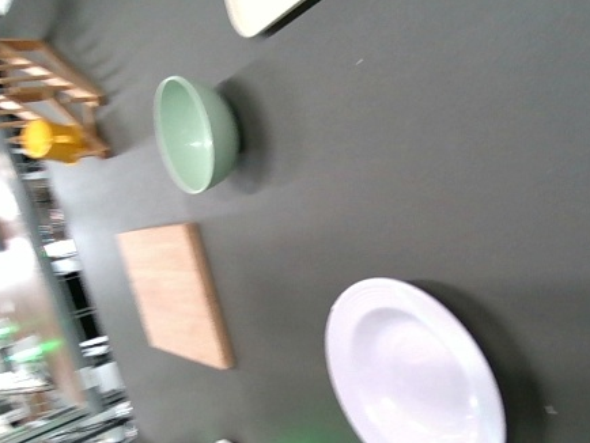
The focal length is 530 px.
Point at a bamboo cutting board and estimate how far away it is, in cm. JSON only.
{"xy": [165, 262], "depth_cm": 88.6}
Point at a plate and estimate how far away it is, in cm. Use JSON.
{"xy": [413, 379], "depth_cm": 51.5}
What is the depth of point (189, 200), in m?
0.778
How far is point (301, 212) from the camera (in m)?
0.583
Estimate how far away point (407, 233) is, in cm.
47.5
